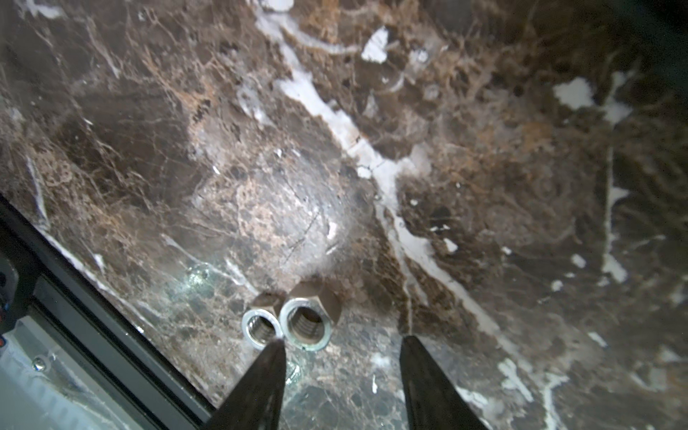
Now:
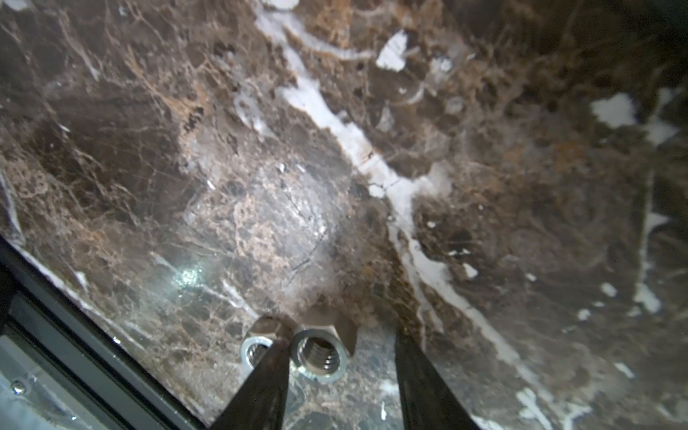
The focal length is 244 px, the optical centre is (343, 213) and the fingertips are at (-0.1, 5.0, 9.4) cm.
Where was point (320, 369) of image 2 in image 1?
[307, 339]
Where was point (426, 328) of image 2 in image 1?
[411, 301]
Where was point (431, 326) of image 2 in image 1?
[416, 299]
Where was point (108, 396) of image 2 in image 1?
[120, 373]
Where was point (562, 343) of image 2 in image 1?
[538, 314]
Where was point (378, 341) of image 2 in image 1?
[368, 315]
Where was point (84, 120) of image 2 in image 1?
[105, 114]
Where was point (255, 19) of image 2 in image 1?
[256, 21]
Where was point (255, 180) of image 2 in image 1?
[255, 165]
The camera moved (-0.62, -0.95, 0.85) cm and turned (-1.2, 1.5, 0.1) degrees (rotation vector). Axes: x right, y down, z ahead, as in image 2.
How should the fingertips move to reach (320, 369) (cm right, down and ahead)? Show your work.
In image 1: (307, 339)
Lens distortion: small
Corrected for the turn = (307, 339) rotated by (1.2, -1.5, -0.1) degrees = (301, 333)
Shift in y = 333 - 369 = -36 px
Pixels from centre = 333 - 213 = 120 px
Depth = (focal length * move down - pixels from centre * move ahead) / shift = (244 * (-0.95) - 120 * 0.85) / (-36) = (-231.8 - 102) / (-36) = -333.8 / (-36) = 9.3 cm
Right of the camera: about -0.9 cm
Down from the camera: about 5.6 cm
Offset = (right, down, depth) - fingertips = (-0.9, 5.6, 9.3) - (-0.1, 5.0, 9.4) = (-0.8, 0.6, -0.1) cm
Would closing now pinch that exact spot? yes
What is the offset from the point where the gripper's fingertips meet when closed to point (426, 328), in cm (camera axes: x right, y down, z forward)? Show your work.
In image 1: (411, 301)
Lens distortion: small
Corrected for the turn = (411, 301) rotated by (1.2, -1.5, -0.1) degrees = (404, 295)
Shift in y = 295 - 328 = -33 px
Pixels from centre = 295 - 213 = 82 px
Depth = (focal length * move down - pixels from centre * move ahead) / shift = (244 * (-0.95) - 82 * 0.85) / (-33) = (-231.8 - 69.7) / (-33) = -301.5 / (-33) = 9.1 cm
Right of the camera: about 3.1 cm
Down from the camera: about 4.0 cm
Offset = (right, down, depth) - fingertips = (3.1, 4.0, 9.1) - (-0.1, 5.0, 9.4) = (3.2, -1.0, -0.3) cm
Would closing now pinch that exact spot? maybe
